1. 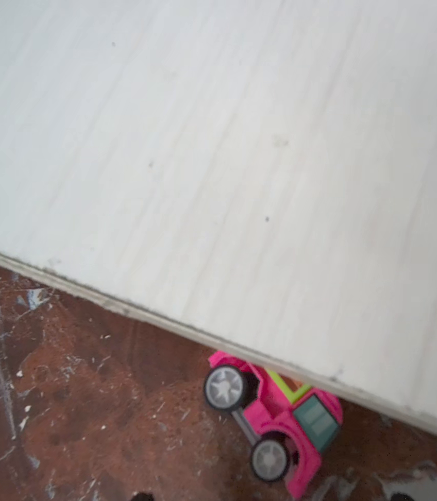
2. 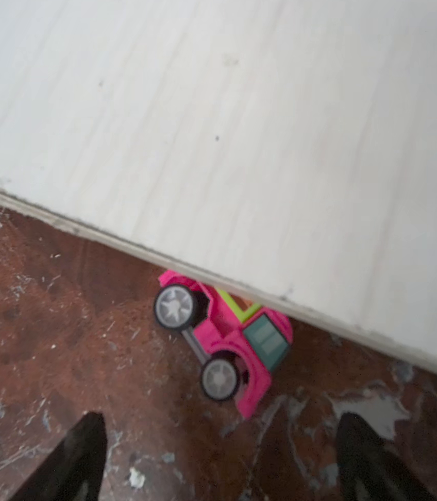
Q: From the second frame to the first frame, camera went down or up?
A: up
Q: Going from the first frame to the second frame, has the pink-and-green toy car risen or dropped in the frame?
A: risen
